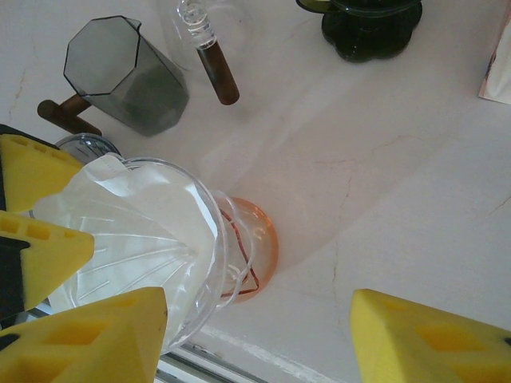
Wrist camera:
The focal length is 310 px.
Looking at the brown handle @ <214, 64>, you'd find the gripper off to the right in this shot.
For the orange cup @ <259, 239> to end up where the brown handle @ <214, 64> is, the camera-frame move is 1.6 in left, 6.4 in up and 1.3 in back.
